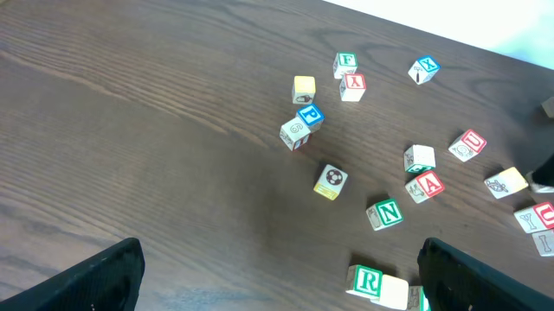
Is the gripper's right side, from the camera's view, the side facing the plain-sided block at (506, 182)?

yes

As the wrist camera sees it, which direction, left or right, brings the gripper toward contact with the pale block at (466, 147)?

right

